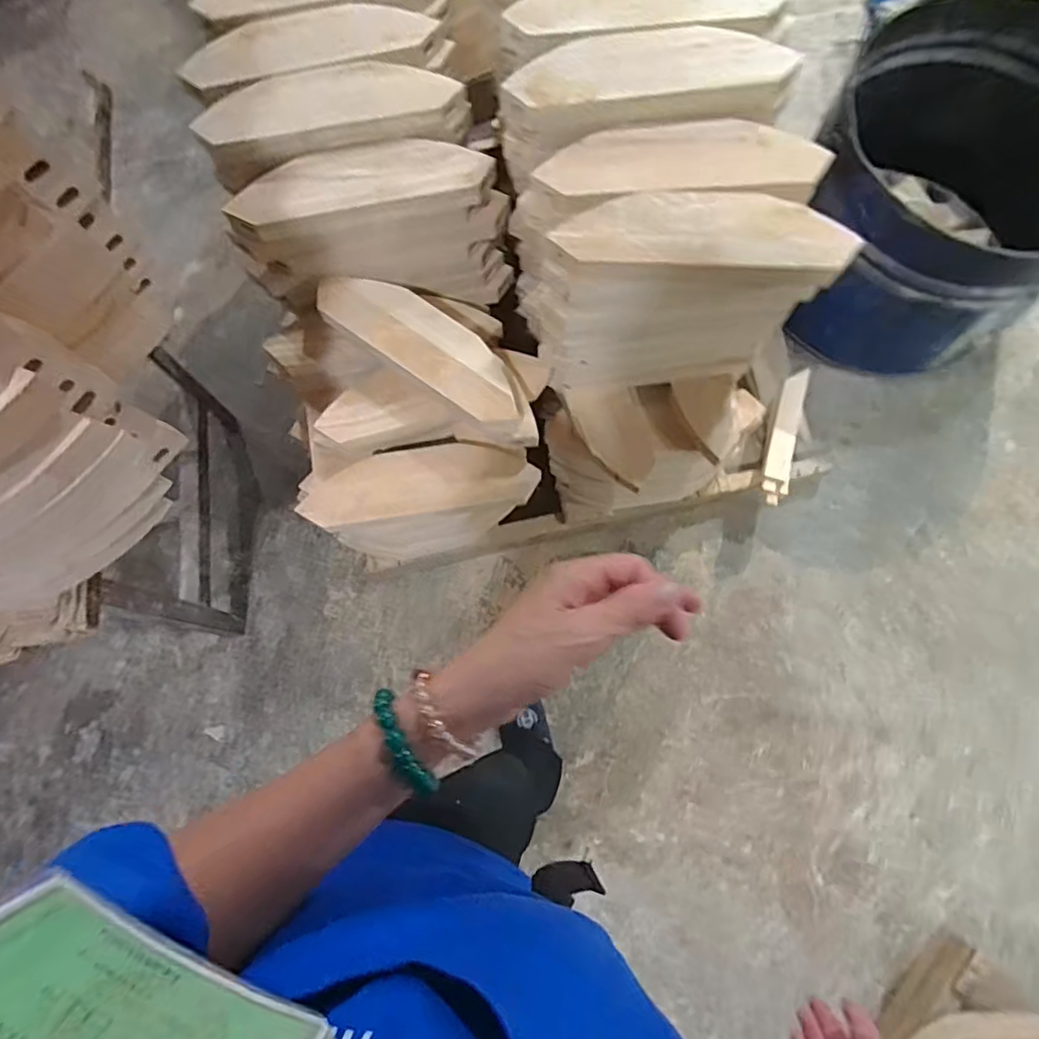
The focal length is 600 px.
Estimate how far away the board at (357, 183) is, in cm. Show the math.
Edge pixels: (228, 201), (493, 171)
Actual span ≈ 33.5 cm
Span in the image = sqrt((493 - 228)^2 + (201 - 171)^2) = 267 px
Depth = focal length * actual span / span in the image = 600 * 33.5 / 267 = 75.3 cm
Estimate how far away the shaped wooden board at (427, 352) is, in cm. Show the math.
Edge pixels: (327, 280), (537, 436)
Actual span ≈ 35.1 cm
Span in the image = sqrt((537 - 327)^2 + (436 - 280)^2) = 262 px
Depth = focal length * actual span / span in the image = 600 * 35.1 / 262 = 80.4 cm
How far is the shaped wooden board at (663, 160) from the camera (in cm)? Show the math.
Edge pixels: (543, 162), (831, 162)
Actual span ≈ 32.6 cm
Span in the image = 831 - 543 = 288 px
Depth = focal length * actual span / span in the image = 600 * 32.6 / 288 = 67.9 cm
